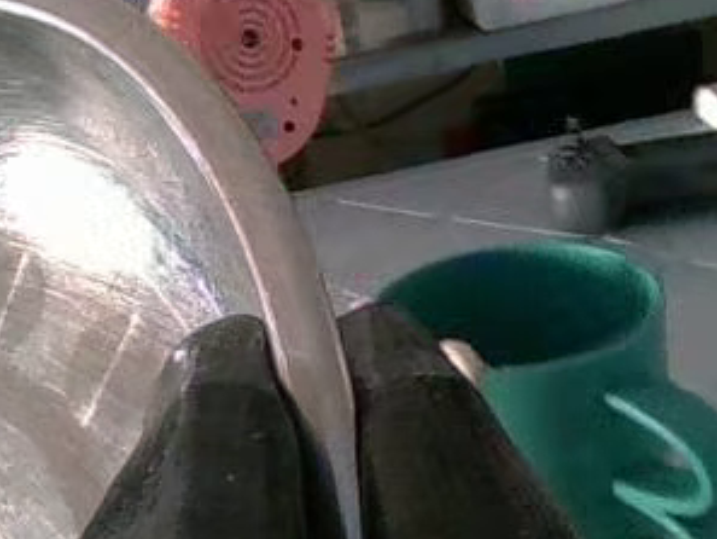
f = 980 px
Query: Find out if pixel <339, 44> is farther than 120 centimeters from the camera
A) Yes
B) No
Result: B
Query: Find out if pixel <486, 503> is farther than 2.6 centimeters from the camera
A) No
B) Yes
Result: B
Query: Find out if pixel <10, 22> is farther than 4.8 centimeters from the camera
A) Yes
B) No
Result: A
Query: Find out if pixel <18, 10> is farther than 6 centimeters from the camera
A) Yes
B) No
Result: A
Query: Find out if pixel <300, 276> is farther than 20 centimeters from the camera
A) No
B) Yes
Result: A
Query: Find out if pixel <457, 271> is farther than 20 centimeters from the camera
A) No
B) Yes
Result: B
